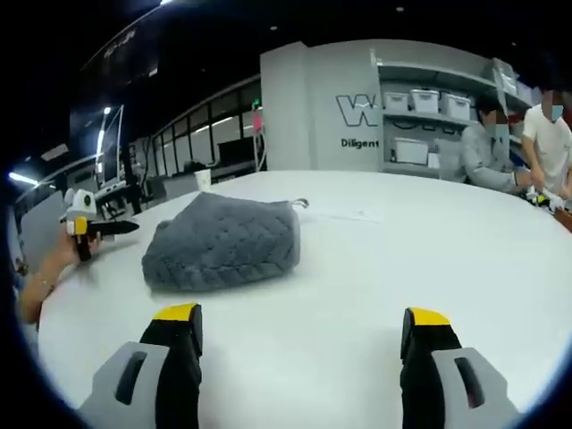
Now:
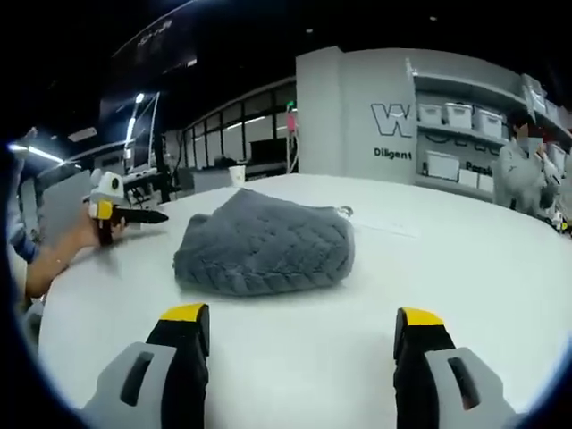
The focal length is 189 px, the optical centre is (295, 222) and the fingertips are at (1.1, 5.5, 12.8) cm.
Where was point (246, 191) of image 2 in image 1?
[204, 194]
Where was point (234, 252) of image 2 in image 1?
[192, 251]
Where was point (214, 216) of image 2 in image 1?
[176, 220]
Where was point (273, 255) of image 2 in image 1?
[226, 250]
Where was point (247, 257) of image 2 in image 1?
[203, 255]
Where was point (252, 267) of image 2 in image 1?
[207, 263]
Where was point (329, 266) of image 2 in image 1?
[276, 256]
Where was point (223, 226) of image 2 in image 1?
[183, 228]
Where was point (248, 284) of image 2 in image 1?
[205, 279]
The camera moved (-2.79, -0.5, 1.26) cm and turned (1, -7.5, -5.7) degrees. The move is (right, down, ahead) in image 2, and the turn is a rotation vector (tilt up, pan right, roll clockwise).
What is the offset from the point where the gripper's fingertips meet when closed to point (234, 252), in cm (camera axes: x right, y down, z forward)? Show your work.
In image 1: (192, 251)
Lens distortion: too large to triangulate
Depth ≈ 17.0 cm
Right of the camera ≈ -5.8 cm
Down from the camera ≈ 2.9 cm
From the fingertips = (right, down, depth) - fingertips = (-5.8, 2.9, 17.0) - (1.1, 5.5, 12.8) = (-6.9, -2.6, 4.2) cm
Between the fingers? no
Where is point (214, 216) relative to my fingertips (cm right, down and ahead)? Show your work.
In image 1: (176, 220)
Lens distortion: too large to triangulate
Depth ≈ 21.9 cm
Right of the camera ≈ -10.0 cm
Down from the camera ≈ -0.7 cm
From the fingertips = (right, down, depth) - fingertips = (-10.0, -0.7, 21.9) - (1.1, 5.5, 12.8) = (-11.1, -6.2, 9.1) cm
Between the fingers? no
